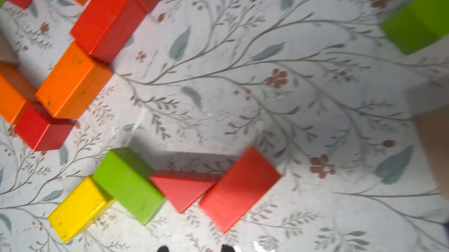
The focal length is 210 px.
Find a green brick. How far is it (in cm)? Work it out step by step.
Location: (123, 174)
Opposite edges: (104, 158), (160, 207)
Apparent size = √((160 - 104)² + (207 - 158)²) = 74 px
True size ≈ 6.1 cm
Distance = focal length × true size / apparent size = 210 × 6.1 / 74 = 17.3 cm
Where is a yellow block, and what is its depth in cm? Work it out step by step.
Location: (76, 213)
Opposite edges: (66, 198), (92, 223)
Apparent size = √((92 - 66)² + (223 - 198)²) = 36 px
True size ≈ 3.1 cm
Distance = focal length × true size / apparent size = 210 × 3.1 / 36 = 18.1 cm
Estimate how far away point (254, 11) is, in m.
0.182
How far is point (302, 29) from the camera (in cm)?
17.5
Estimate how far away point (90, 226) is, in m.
0.218
